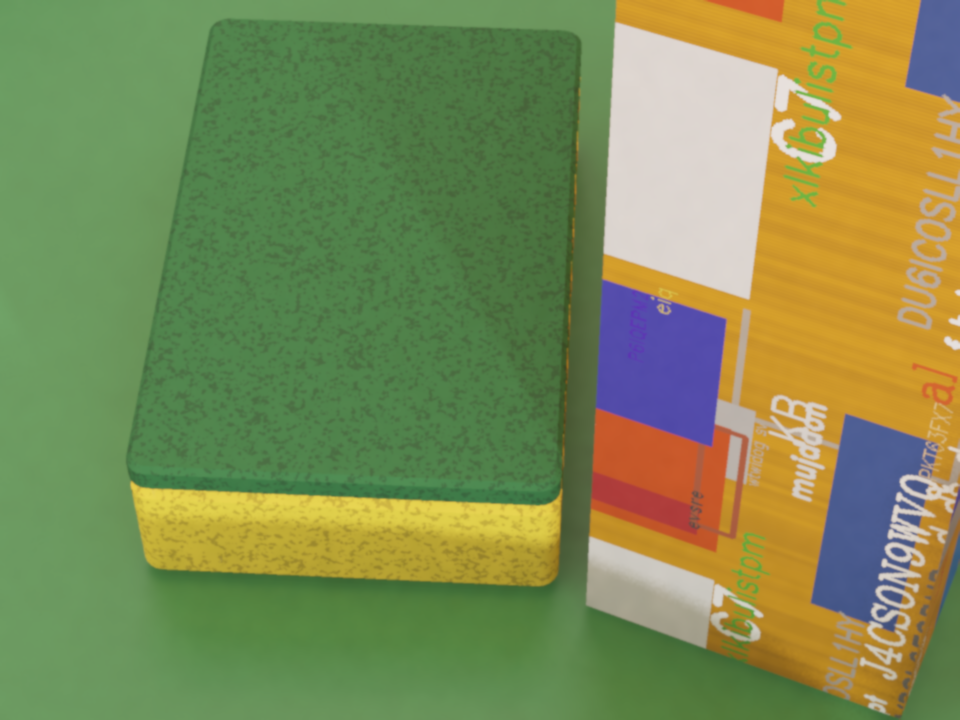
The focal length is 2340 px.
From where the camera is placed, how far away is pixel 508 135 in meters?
0.441

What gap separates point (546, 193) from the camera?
431mm

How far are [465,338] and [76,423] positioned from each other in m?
0.080

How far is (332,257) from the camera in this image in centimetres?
42.1

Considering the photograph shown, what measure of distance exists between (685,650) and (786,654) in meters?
0.019

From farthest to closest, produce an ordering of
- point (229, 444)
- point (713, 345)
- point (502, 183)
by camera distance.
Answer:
point (502, 183)
point (229, 444)
point (713, 345)

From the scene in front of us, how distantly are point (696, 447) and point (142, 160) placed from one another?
0.166 metres

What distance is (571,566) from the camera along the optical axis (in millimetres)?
415

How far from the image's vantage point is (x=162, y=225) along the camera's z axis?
46.9cm

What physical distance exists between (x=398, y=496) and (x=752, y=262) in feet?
0.299

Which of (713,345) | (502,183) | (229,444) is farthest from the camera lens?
(502,183)

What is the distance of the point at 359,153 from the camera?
43.8 cm

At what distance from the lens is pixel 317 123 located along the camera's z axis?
0.443m

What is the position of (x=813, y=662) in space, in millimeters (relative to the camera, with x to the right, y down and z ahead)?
(56, 51, 392)

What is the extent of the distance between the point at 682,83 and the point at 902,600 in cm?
10.5

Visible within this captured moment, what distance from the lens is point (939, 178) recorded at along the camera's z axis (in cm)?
30.0

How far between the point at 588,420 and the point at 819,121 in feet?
0.468

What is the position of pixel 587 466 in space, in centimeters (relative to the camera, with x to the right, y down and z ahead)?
(2.0, 2.0, 42.9)

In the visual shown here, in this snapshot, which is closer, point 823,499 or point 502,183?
point 823,499

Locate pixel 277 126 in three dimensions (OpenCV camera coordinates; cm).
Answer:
(-3.8, -4.4, 44.3)

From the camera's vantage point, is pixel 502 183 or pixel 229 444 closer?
pixel 229 444

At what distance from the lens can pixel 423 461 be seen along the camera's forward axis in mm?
392

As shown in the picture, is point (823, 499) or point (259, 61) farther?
point (259, 61)
